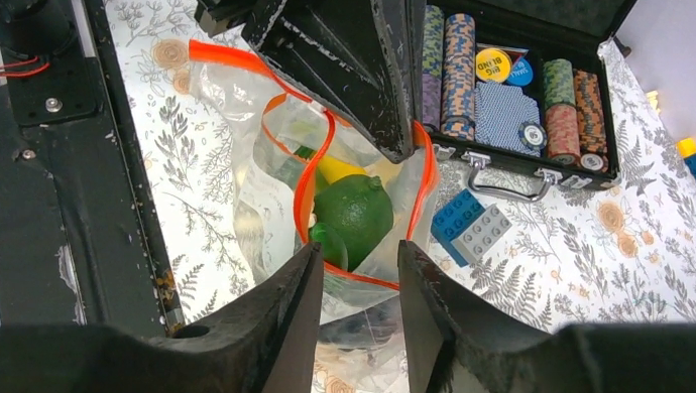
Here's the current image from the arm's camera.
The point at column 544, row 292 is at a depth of 49.6cm.
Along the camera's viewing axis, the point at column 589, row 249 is 53.0cm out.
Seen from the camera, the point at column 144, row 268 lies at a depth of 41.2cm.
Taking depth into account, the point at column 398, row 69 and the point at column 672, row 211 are 60.3cm apart.
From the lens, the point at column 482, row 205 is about 51.6cm away.
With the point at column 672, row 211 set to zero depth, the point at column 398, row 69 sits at -41.8cm.
